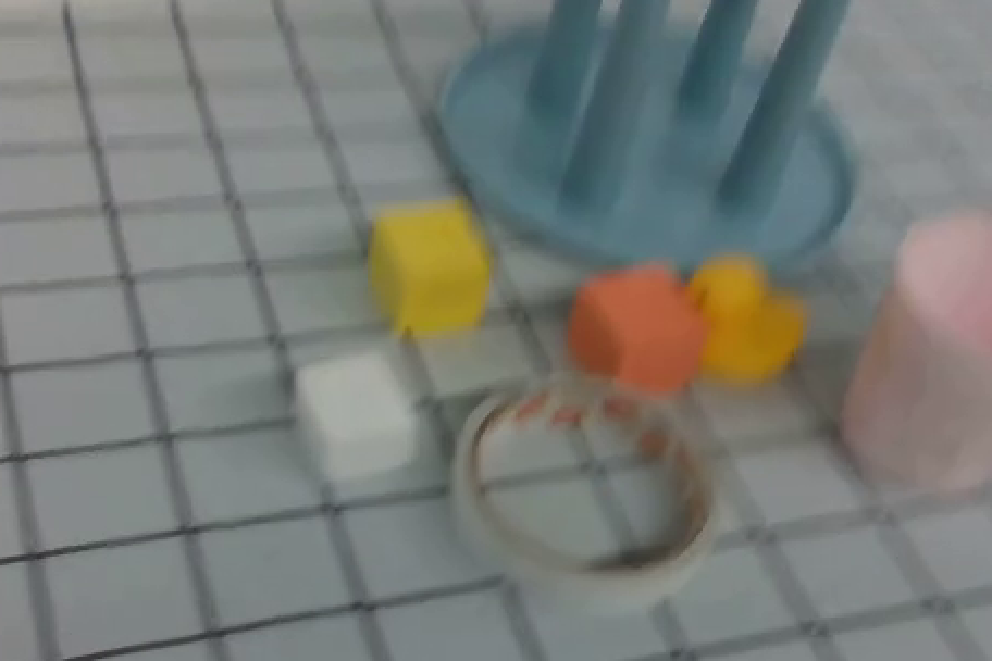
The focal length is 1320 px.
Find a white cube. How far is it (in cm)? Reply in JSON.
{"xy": [355, 412], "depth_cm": 43.8}
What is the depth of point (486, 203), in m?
0.562
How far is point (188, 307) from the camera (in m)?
0.495
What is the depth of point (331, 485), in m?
0.451
